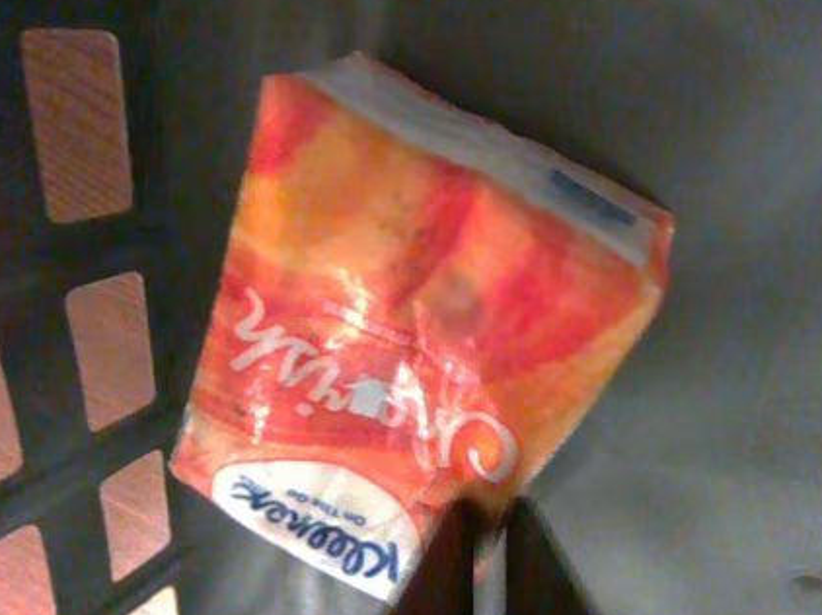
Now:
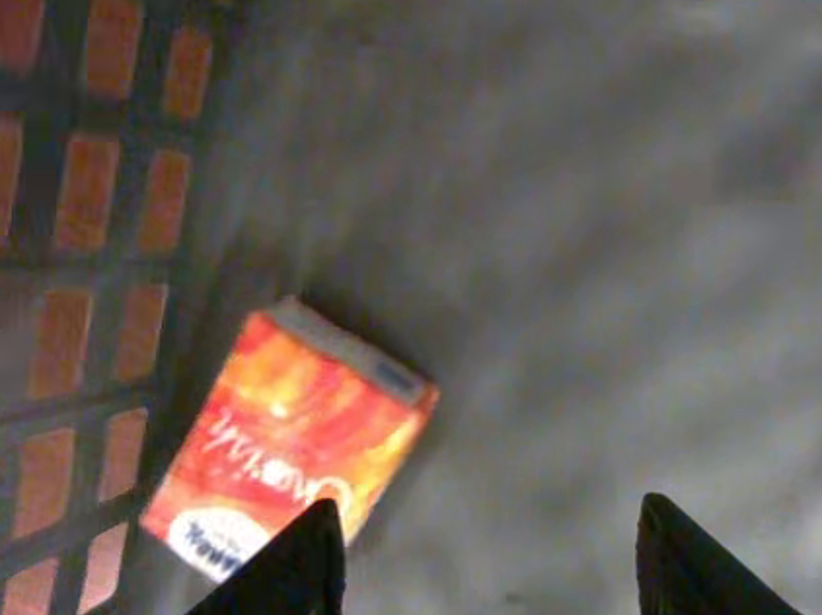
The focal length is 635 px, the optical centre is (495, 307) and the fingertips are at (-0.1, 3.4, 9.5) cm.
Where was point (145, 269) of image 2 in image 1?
out of view
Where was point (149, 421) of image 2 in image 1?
[148, 293]
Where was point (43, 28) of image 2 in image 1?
out of view
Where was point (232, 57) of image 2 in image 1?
out of view
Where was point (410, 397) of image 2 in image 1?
[635, 247]
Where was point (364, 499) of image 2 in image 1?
[543, 449]
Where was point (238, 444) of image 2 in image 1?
[292, 356]
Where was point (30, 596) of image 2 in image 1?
[9, 580]
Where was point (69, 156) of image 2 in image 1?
out of view
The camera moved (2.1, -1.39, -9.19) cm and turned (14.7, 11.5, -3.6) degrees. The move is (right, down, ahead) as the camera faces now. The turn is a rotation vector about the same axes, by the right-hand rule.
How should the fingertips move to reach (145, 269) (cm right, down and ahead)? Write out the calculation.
Match in image 1: out of view, so can't triangulate
Depth by eye ≈ 16.5 cm
Right of the camera = (x − centre x) × depth ÷ focal length = (145 − 495) × 16.5 ÷ 635 = -9.1 cm
Down from the camera = (y − centre y) × depth ÷ focal length = (269 − 307) × 16.5 ÷ 635 = -1.0 cm
From the fingertips = (right, down, depth) − fingertips = (-9.1, -1.0, 16.5) − (-0.1, 3.4, 9.5) = (-9.0, -4.4, 7.0) cm
Between the fingers? no
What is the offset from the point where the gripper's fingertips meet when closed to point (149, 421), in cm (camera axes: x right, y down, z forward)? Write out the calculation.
Match in image 1: (148, 293)
Lens distortion: small
With the camera's turn undone = (148, 293) rotated by (-14.7, -11.5, 3.6) degrees = (-57, 439)
Shift in x = -57 − 149 = -206 px
Pixels from centre = -57 − 495 = -552 px
Depth = (focal length × move right − pixels from centre × move ahead) ÷ shift = (635 × 2.1 − (-552) × (-9.19)) ÷ (-206) = (1333.5 − 5072.88) ÷ (-206) = -3739.38 ÷ (-206) = 18.2 cm
Right of the camera = (x − centre x) × depth ÷ focal length = (149 − 495) × 18.2 ÷ 635 = -9.9 cm
Down from the camera = (y − centre y) × depth ÷ focal length = (421 − 307) × 18.2 ÷ 635 = 3.3 cm
From the fingertips = (right, down, depth) − fingertips = (-9.9, 3.3, 18.2) − (-0.1, 3.4, 9.5) = (-9.8, -0.1, 8.7) cm
Between the fingers? no
